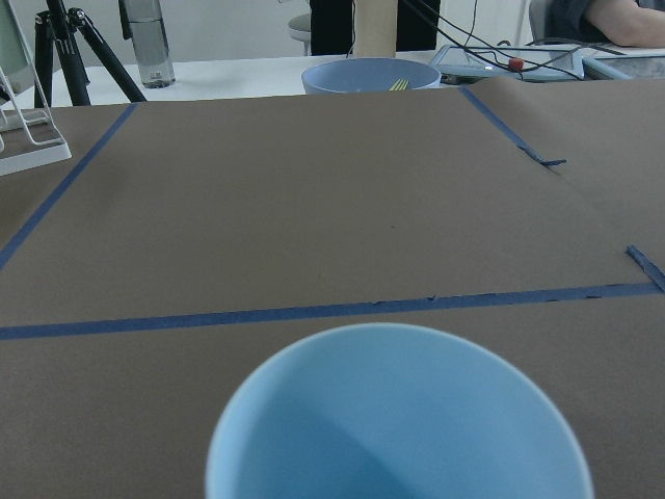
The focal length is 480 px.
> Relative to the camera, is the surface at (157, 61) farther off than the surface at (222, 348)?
Yes
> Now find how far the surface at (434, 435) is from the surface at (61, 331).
21.1 centimetres
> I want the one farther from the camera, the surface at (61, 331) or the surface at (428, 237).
The surface at (428, 237)
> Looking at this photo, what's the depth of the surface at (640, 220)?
33.5 centimetres
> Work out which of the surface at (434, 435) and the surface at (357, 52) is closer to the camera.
The surface at (434, 435)
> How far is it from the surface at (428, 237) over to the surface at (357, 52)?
91.9 centimetres
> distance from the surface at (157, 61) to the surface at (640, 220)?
92.6 centimetres
